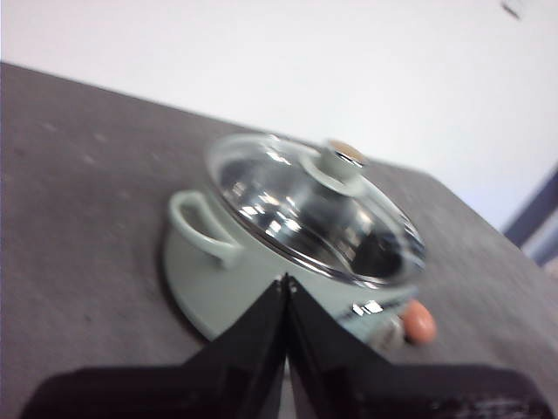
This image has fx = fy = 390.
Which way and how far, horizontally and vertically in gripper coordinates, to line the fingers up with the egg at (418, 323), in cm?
right 16.4 cm and down 23.0 cm

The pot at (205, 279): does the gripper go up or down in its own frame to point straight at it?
down

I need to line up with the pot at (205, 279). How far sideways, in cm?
left 6.6 cm

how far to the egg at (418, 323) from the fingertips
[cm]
40.8 cm

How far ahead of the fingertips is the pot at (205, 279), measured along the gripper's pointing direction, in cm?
16.9 cm

